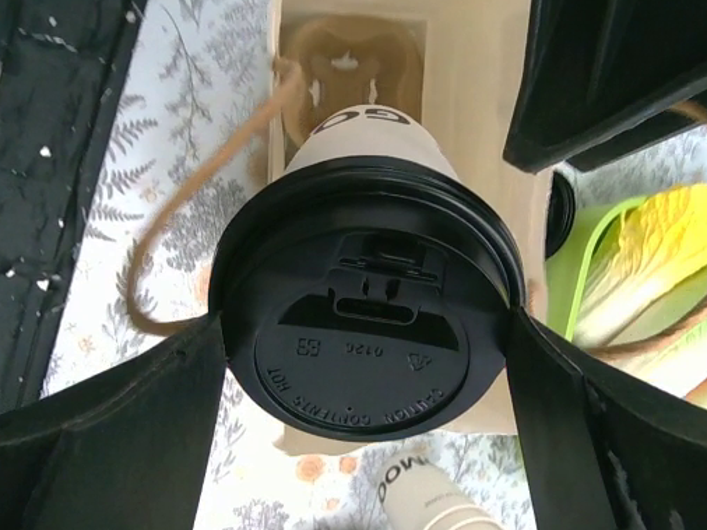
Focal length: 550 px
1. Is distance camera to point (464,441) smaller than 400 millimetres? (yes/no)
No
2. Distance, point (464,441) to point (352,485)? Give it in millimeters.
131
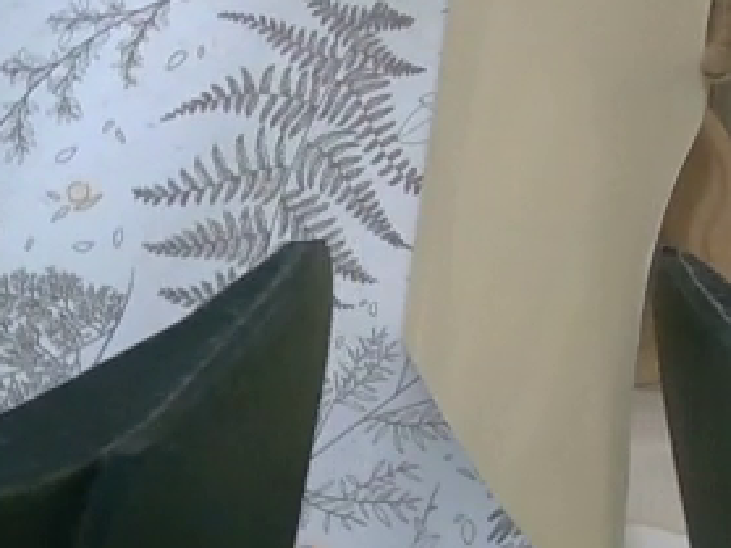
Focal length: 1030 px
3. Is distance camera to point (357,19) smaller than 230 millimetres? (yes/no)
No
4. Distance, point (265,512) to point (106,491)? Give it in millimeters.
49
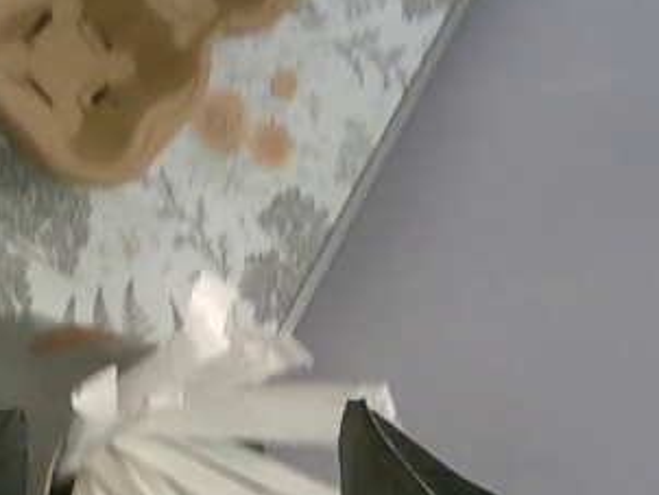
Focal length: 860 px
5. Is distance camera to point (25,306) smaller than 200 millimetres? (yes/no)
No
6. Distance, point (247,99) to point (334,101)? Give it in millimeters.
71
